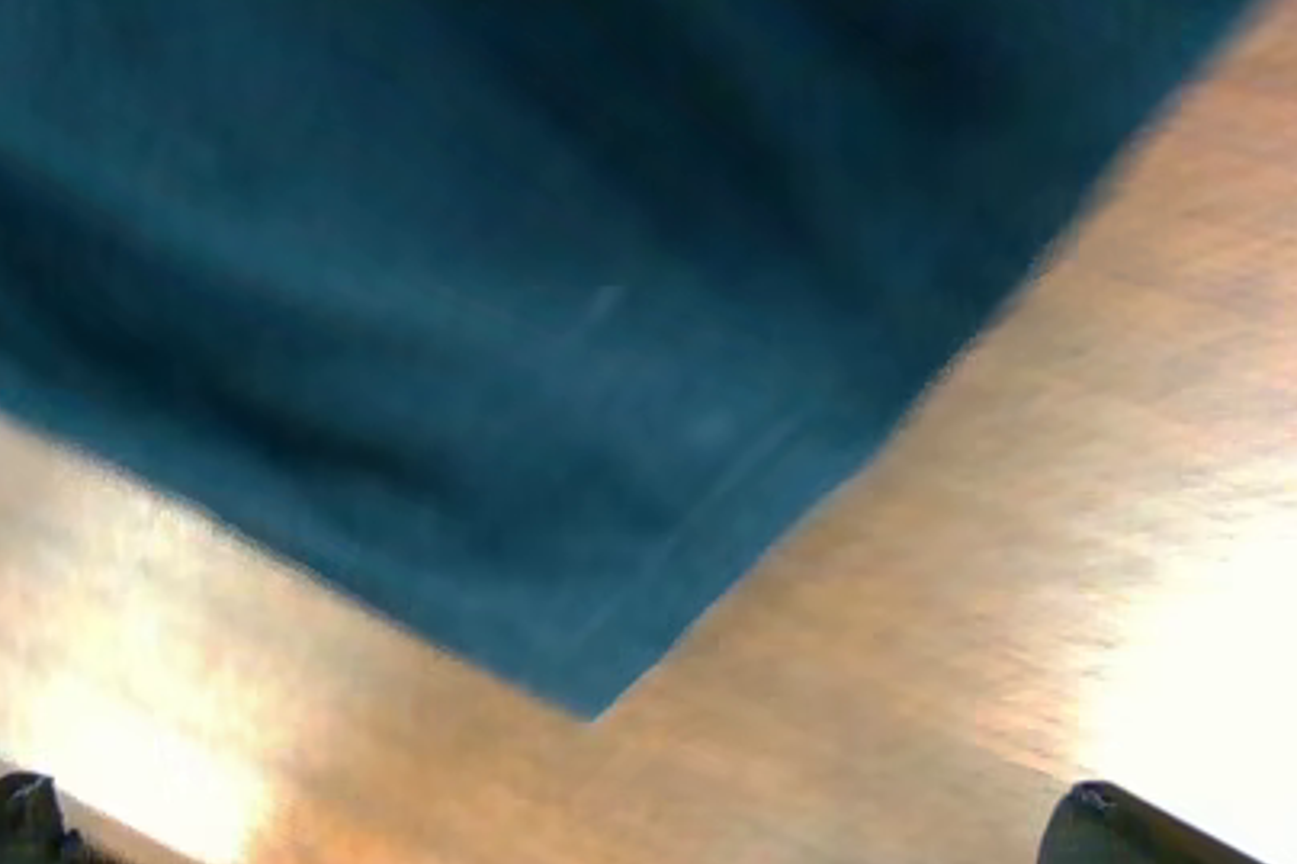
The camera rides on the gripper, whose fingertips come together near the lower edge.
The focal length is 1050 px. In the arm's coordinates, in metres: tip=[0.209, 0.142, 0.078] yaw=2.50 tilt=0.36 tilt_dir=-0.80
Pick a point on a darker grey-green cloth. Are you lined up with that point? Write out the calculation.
Darker grey-green cloth: pixel (470, 207)
Spot straight below the gripper: (747, 476)
Gap right in the image ≈ -0.048 m
Gap up in the image ≈ 0.042 m
Image right, in the arm's axes = (cos(yaw), sin(yaw)) = (cos(2.50), sin(2.50)) = (-0.801, 0.598)
Image up, in the arm's axes = (-sin(yaw), cos(yaw)) = (-0.598, -0.801)
Move = gap right × image right + gap up × image up = -0.048 × (-0.801, 0.598) + 0.042 × (-0.598, -0.801) = (0.013, -0.062) m
Goal = tip + move = (0.209, 0.142) + (0.013, -0.062) = (0.222, 0.080) m
Length of the move = √(0.013² + (-0.062)²) = 0.063 m
Lined up (within 0.02 m)? 0.063 ≥ 0.02, so no
